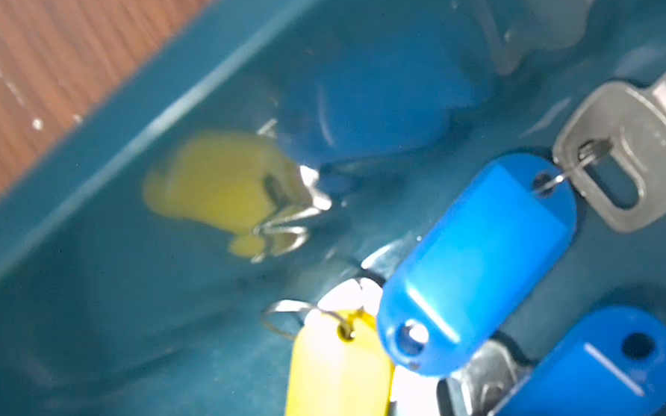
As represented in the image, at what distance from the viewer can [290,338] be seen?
116mm

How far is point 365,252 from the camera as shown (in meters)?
0.102

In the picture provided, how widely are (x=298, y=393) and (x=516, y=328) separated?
1.86 inches

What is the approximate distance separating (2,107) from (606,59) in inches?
5.71

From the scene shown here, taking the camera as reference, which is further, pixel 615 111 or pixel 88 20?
pixel 88 20

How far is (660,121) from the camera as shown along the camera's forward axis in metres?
0.078

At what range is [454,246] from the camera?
8.7 centimetres

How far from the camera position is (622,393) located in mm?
78

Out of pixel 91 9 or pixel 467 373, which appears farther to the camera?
pixel 91 9

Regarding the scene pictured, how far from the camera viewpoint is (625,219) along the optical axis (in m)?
0.084

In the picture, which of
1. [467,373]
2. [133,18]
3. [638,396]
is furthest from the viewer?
[133,18]

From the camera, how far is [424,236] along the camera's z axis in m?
0.090

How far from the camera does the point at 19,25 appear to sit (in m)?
0.148

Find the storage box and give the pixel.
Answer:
[222, 21]

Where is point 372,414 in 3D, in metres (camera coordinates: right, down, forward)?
(0.009, 0.039, 0.105)

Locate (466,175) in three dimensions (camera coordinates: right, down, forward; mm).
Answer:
(26, -6, 93)

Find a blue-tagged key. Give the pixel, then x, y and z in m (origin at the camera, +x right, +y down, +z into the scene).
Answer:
(587,393), at (0.044, 0.031, 0.080)

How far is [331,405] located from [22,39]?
0.113 meters

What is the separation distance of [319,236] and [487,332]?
0.034 metres
